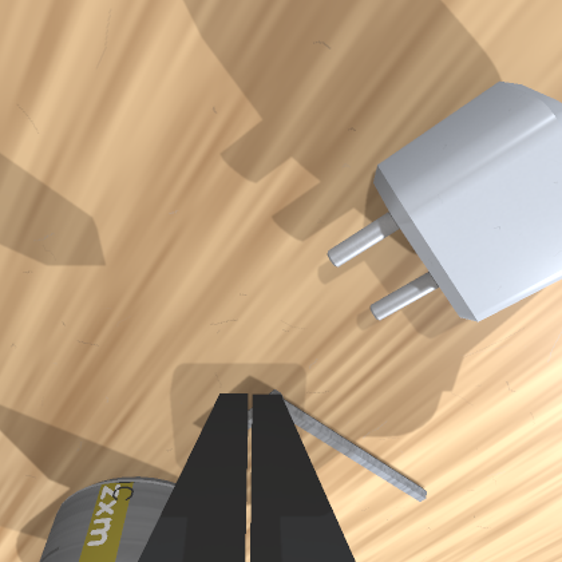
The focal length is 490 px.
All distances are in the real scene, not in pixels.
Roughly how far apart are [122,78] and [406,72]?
0.192 ft

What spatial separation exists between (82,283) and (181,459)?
0.248 feet

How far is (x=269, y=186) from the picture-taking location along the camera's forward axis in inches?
4.52

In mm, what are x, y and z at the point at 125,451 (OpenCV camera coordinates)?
(-54, 59, 163)

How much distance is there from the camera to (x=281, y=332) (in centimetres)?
13.8

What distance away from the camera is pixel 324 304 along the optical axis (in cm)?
13.4

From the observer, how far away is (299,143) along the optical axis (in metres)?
0.110

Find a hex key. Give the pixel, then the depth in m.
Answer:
(351, 450), 0.160 m

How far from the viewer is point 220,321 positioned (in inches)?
5.32

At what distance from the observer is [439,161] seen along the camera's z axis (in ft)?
0.307

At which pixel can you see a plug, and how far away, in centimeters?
(490, 204), 9.3 centimeters

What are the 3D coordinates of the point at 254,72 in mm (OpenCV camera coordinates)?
(-5, -43, 102)

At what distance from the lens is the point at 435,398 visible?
0.155 m

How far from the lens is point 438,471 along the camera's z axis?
0.573ft
